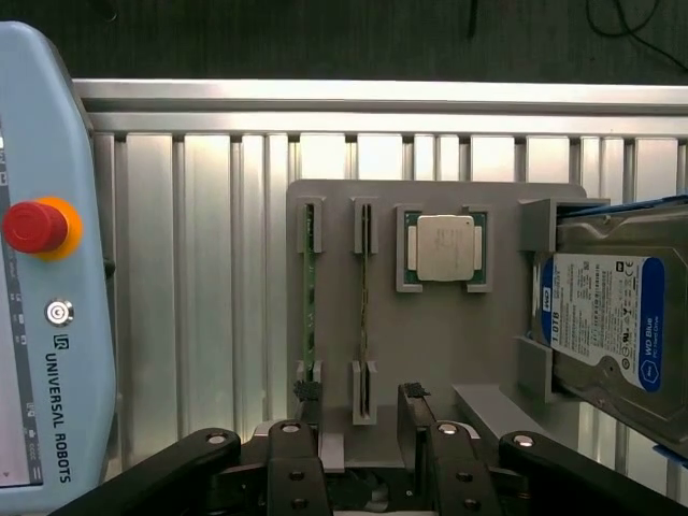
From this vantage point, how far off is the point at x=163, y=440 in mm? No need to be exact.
294
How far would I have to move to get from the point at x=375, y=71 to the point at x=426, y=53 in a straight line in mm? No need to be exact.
147
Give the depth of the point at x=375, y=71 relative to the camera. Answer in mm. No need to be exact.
1127
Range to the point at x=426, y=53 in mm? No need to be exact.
1134
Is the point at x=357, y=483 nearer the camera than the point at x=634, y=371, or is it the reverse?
point at x=634, y=371
